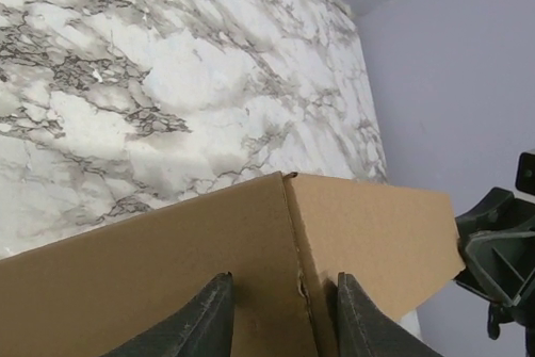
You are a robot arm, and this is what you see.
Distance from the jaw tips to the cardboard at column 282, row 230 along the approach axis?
Roughly 1.5 cm.

